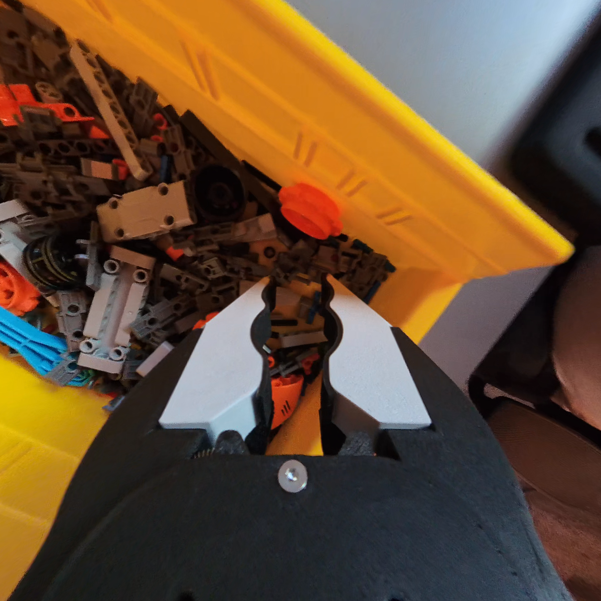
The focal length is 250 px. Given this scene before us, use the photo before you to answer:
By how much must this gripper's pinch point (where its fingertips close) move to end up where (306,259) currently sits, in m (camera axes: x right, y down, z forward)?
(0.004, -0.012, 0.009)

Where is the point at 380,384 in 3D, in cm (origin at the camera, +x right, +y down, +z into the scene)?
(2.3, 2.4, 7.3)

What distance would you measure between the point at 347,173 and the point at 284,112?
0.032 metres

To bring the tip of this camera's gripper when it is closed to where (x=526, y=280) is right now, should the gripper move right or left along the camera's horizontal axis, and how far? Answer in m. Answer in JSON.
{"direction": "right", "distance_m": 0.168}

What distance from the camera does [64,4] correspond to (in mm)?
107

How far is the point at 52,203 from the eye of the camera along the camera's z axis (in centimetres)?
14.2

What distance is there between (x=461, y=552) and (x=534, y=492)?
169.6cm

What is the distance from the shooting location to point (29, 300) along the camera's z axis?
14.8cm

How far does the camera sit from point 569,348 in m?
0.301

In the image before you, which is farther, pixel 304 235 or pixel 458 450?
pixel 304 235

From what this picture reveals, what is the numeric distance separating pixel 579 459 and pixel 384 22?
531mm

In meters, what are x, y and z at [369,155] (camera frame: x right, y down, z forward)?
(0.023, -0.049, 0.085)

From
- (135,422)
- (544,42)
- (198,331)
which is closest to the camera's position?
(135,422)

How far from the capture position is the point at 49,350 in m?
0.155

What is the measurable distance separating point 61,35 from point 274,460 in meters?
0.224

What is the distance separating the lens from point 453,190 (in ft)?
0.256

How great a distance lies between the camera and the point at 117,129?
0.437ft

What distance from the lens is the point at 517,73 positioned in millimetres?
158

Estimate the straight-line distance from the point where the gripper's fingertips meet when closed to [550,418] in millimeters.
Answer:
397

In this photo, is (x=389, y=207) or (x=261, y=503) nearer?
(x=261, y=503)

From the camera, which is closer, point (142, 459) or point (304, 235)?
point (142, 459)

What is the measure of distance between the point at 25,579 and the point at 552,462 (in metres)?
0.507

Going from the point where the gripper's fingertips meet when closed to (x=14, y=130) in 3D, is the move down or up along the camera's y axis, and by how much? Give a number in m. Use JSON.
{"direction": "up", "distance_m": 0.077}

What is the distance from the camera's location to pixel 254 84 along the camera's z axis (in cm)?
8.5

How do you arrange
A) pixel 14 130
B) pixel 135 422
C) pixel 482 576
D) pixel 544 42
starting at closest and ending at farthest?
pixel 482 576 → pixel 135 422 → pixel 14 130 → pixel 544 42

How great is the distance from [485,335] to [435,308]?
0.095 meters

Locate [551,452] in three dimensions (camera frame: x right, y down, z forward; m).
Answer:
(0.329, 0.199, 0.331)
